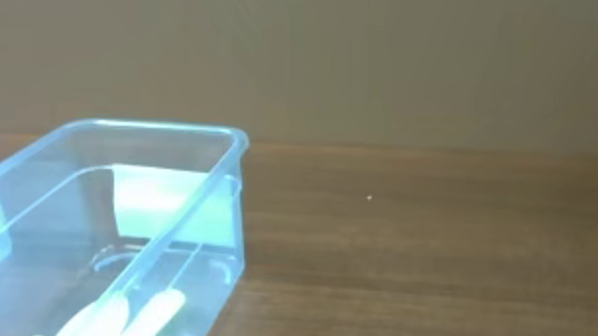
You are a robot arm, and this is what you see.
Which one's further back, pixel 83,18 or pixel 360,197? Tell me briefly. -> I think pixel 83,18.
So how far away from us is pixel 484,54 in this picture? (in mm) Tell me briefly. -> Maybe 572 millimetres.
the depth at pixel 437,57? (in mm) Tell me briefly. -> Estimated at 583 millimetres.
